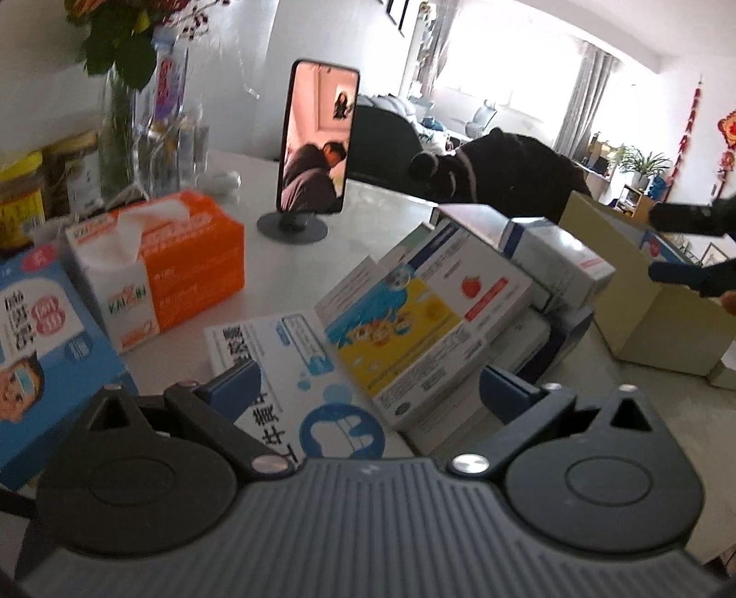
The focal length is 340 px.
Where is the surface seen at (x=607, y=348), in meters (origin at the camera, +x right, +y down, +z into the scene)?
(0.279, 0.072, 0.330)

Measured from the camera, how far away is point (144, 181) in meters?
0.311

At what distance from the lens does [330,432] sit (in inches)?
6.33

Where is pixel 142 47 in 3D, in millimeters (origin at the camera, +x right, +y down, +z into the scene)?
(-223, -235, 215)

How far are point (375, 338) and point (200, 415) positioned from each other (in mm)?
129

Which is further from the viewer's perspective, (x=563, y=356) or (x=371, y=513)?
(x=563, y=356)

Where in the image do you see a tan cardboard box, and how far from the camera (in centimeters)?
[643,299], 28.1 centimeters

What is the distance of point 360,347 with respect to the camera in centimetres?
19.4

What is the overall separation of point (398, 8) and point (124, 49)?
241.9cm

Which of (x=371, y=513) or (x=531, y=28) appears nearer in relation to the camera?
(x=371, y=513)

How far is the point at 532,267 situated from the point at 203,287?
0.783ft

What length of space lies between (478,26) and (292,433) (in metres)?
4.754

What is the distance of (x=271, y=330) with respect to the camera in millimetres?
209

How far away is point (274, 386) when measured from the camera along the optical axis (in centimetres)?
17.5

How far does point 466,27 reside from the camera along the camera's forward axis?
3.278 m

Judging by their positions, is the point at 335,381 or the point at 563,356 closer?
the point at 335,381

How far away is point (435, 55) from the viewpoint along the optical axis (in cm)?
352.8

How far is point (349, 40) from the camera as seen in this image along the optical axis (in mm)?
1216
